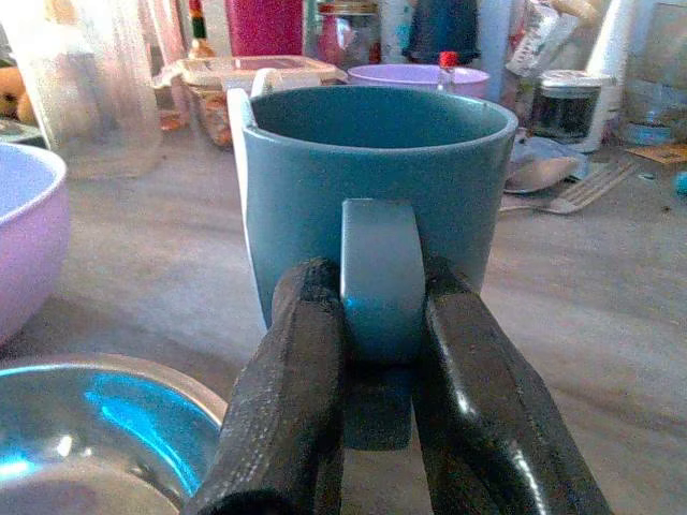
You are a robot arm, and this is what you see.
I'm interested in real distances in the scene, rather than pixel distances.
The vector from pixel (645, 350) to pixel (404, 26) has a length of 18.8 inches.
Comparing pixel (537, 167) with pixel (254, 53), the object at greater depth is pixel (254, 53).
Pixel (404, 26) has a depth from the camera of 20.6 inches.
